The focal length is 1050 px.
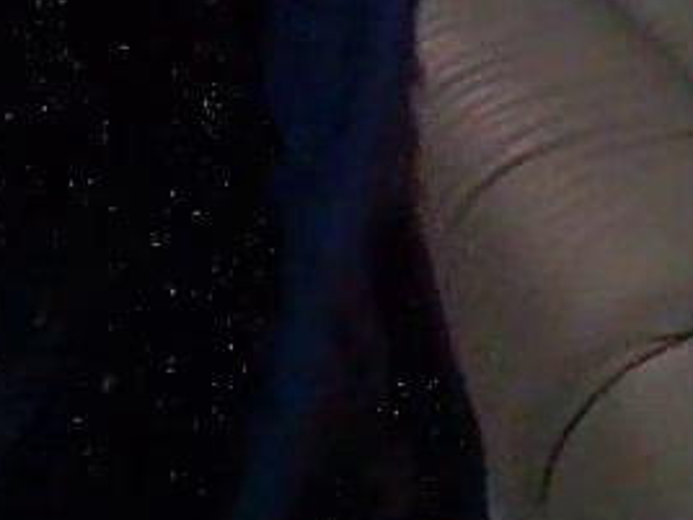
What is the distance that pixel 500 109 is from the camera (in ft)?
1.967

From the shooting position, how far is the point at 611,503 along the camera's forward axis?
1.587 ft

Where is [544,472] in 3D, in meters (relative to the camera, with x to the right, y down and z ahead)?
(0.101, 0.107, 0.533)

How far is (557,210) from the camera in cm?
54.4

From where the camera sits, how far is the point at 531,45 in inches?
24.84

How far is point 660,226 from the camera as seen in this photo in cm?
52.3

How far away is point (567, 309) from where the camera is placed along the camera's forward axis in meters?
0.517

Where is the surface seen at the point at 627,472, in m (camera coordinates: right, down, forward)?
(0.128, 0.096, 0.475)

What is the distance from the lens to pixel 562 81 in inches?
23.87

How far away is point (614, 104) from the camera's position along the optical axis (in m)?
0.591

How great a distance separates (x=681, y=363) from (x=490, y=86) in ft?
0.714

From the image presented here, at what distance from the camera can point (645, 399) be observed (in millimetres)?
474

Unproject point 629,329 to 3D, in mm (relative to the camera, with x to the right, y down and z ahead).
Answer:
(135, 33, 492)
